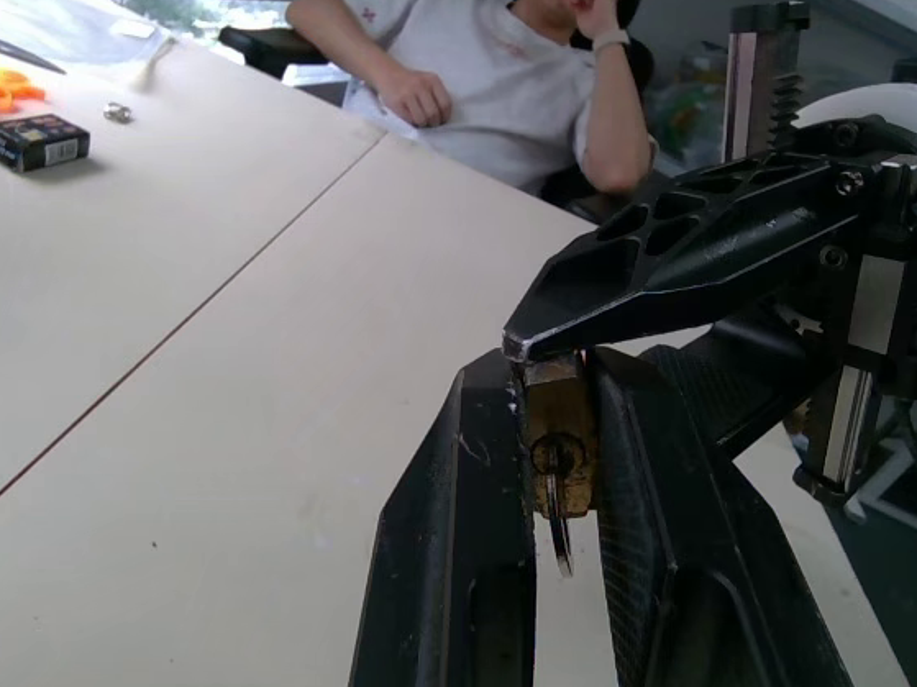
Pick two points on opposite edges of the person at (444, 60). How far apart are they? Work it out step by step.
Physical size ≈ 45.1 cm
Endpoints: (334, 63), (629, 57)
Size in the image = sqrt((629 - 334)^2 + (63 - 57)^2) = 295 px
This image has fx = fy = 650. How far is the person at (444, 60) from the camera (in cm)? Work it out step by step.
Depth = focal length * physical size / size in the image = 650 * 45.1 / 295 = 99.4 cm
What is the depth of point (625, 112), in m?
0.98
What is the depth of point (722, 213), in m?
0.10
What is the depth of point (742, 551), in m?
0.06
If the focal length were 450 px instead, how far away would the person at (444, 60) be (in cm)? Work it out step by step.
Depth = focal length * physical size / size in the image = 450 * 45.1 / 295 = 68.8 cm
